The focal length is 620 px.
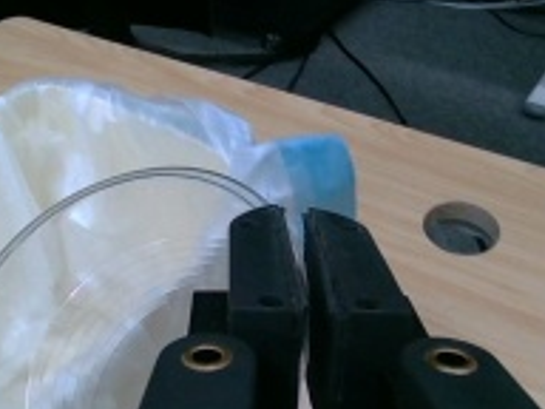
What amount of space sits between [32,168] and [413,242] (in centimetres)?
24.4

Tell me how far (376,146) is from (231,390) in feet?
1.44

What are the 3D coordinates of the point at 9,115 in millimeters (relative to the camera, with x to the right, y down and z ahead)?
(-135, -46, 312)

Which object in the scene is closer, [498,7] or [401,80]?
[401,80]

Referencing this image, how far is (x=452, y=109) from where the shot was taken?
5.126ft

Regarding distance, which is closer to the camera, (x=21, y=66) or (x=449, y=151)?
(x=449, y=151)

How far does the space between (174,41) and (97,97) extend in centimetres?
153.8

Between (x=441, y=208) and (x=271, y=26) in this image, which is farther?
(x=271, y=26)

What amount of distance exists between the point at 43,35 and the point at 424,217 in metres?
0.45

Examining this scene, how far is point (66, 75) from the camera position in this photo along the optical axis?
59.1 centimetres

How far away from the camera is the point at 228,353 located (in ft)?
0.23

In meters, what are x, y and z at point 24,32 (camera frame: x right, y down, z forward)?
(-0.269, -0.186, 0.657)

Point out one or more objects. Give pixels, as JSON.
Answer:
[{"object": "clear plastic bowl", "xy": [66, 316]}]

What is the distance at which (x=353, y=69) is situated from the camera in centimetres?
170.6

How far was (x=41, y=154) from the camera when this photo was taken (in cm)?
32.5

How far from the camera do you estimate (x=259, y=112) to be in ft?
1.73

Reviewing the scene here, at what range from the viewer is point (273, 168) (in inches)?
9.17

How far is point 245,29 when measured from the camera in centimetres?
171.1
